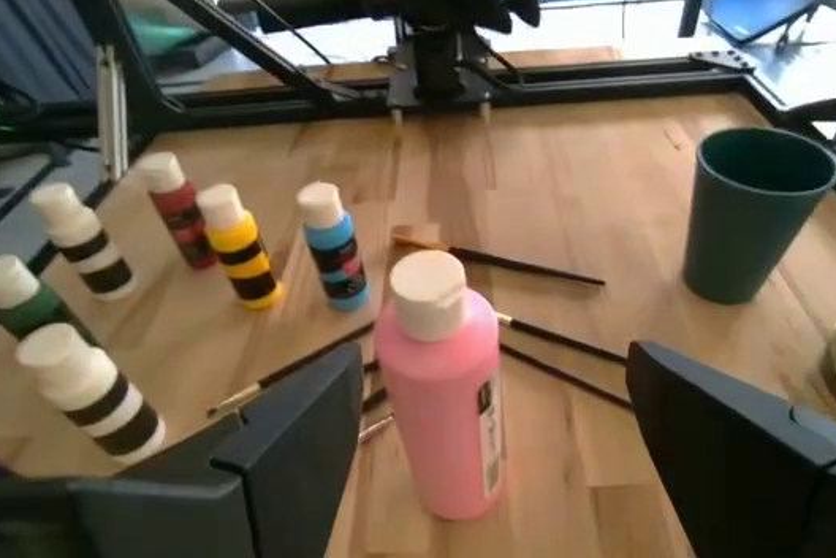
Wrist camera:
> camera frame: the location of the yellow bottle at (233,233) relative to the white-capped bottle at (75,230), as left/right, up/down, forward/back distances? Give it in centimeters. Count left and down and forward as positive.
(-12.7, 0.4, -1.8)
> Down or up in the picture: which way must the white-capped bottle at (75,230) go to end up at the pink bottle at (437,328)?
down
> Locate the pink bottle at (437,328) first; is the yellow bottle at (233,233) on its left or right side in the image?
left
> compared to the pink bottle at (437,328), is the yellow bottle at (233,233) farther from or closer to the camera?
farther
